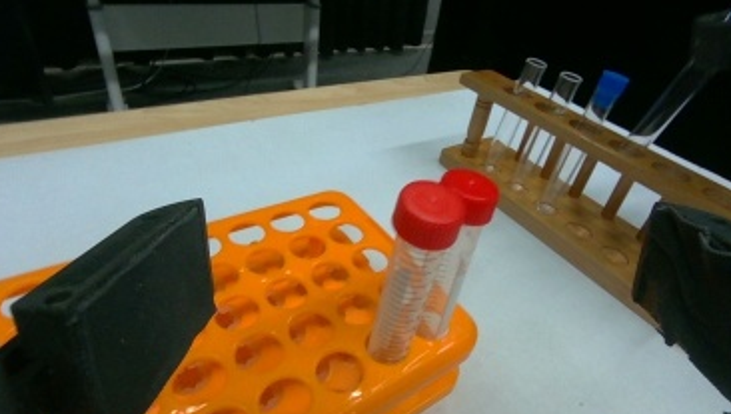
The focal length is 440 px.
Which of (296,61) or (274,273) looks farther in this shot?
(296,61)

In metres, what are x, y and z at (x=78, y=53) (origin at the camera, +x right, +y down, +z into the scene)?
(-1.172, -0.631, 1.799)

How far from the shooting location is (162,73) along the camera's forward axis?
1.940 meters

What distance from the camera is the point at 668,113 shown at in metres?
0.244

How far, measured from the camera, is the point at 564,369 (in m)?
0.234

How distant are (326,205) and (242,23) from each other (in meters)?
1.611

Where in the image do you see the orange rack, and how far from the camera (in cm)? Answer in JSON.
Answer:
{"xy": [288, 291], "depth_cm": 19.9}

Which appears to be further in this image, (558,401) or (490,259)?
(490,259)

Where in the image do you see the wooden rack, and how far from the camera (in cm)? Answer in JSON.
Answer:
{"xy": [558, 209], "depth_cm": 33.1}

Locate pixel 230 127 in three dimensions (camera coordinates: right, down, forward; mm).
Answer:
(-123, -73, 401)

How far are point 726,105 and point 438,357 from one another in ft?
3.078

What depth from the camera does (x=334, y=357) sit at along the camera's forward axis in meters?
0.174

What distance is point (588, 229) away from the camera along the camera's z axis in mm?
316

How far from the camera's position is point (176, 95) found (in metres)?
1.796

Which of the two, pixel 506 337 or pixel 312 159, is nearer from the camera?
pixel 506 337

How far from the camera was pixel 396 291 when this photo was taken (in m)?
0.146

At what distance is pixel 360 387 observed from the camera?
6.34 inches

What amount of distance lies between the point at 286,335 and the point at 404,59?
8.253 feet

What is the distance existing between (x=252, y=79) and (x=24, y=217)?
186.8cm
